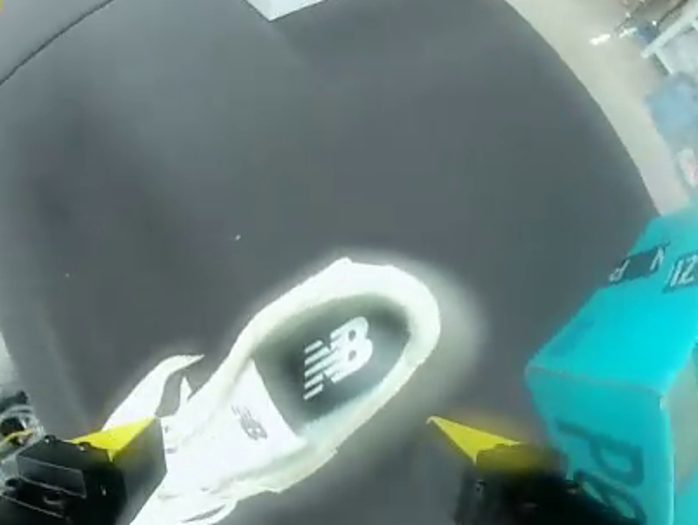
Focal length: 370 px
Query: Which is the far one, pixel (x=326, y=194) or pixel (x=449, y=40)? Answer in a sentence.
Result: Of pixel (x=326, y=194) and pixel (x=449, y=40), the more distant from the viewpoint is pixel (x=449, y=40).
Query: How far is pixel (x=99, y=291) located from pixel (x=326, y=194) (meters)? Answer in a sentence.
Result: The actual distance between pixel (x=99, y=291) and pixel (x=326, y=194) is close to 0.204 m.
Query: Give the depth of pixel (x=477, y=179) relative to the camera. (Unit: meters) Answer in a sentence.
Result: From the look of it, pixel (x=477, y=179) is 0.304 m from the camera.
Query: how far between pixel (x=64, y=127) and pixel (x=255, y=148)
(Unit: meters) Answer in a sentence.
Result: The direct distance between pixel (x=64, y=127) and pixel (x=255, y=148) works out to 0.209 m.
